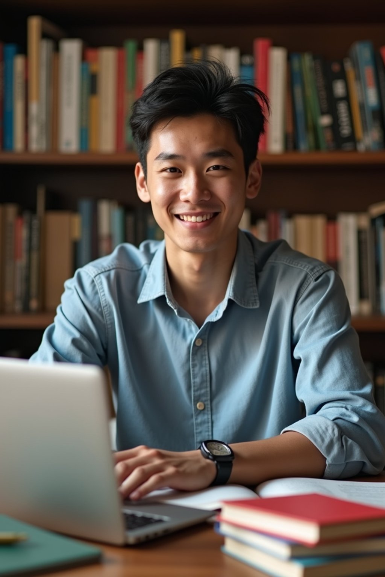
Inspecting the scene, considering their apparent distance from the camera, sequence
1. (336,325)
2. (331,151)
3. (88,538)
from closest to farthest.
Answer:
(88,538) < (336,325) < (331,151)

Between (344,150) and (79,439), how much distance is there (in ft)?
5.50

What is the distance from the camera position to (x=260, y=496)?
3.35 ft

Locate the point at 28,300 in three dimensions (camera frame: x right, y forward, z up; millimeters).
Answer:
(-523, 2293, -38)

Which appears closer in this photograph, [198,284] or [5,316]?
[198,284]

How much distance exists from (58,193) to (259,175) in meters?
1.04

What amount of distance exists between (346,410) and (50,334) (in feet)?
2.05

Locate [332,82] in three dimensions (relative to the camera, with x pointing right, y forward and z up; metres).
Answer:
(0.43, 2.22, 0.64)

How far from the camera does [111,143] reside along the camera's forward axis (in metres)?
2.26

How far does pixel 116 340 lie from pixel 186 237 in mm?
261

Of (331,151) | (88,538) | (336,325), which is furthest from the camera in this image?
(331,151)

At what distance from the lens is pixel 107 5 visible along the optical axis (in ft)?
7.55

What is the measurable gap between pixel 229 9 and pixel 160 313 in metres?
1.23

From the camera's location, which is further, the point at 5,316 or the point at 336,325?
the point at 5,316

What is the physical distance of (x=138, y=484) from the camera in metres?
0.94

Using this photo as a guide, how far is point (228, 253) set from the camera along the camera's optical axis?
1596mm

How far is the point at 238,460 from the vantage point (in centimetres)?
108

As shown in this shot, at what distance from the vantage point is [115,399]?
62.1 inches

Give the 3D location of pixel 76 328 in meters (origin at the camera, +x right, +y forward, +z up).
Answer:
(-0.24, 1.47, -0.08)

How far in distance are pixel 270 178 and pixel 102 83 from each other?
25.2 inches

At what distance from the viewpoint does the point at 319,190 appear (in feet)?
8.02

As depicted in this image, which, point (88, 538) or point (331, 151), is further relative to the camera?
point (331, 151)

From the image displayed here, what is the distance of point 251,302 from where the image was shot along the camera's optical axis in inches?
59.9
